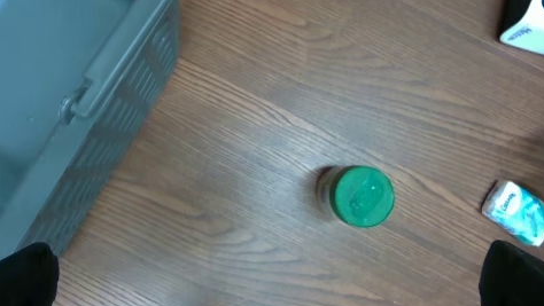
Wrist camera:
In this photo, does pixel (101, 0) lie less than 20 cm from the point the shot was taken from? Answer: No.
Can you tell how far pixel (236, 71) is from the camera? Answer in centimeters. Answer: 47.6 cm or so.
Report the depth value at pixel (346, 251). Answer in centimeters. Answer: It's 48.3 cm away.
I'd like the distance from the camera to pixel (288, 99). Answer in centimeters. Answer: The camera is 48.3 cm from pixel (288, 99).
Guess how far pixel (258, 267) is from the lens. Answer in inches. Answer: The depth is 18.4 in.
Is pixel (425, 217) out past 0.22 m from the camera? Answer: Yes.
